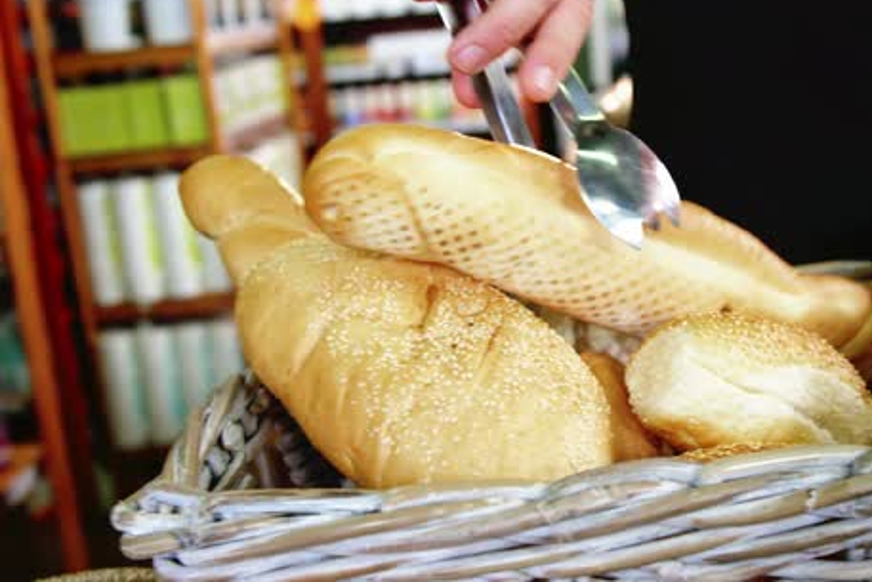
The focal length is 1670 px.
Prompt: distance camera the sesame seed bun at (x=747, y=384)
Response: ~77.4 cm.

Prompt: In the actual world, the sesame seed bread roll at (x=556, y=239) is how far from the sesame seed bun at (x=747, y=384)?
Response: ~12.6 cm.

